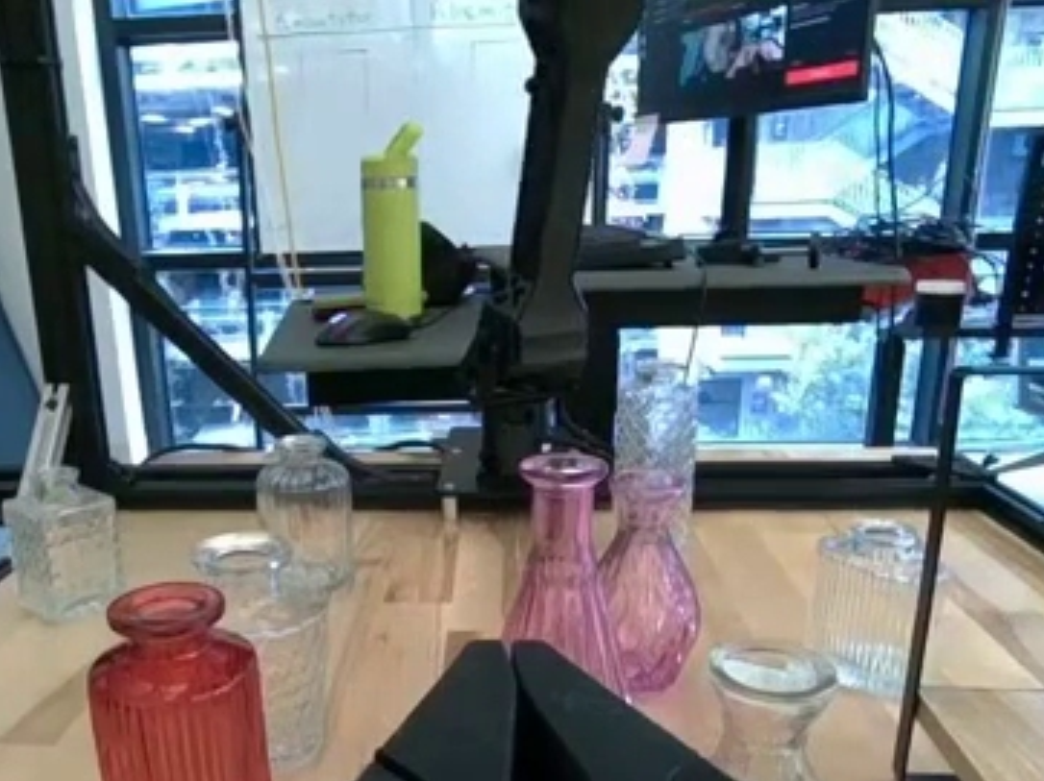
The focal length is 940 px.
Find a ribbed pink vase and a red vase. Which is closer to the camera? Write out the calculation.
Ribbed pink vase: at (558, 615), depth ≈ 38.4 cm
Red vase: at (171, 684), depth ≈ 27.4 cm
Comparison: 27.4 < 38.4
Closer: red vase
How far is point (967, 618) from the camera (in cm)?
55.5
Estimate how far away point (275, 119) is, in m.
3.105
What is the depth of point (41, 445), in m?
0.724
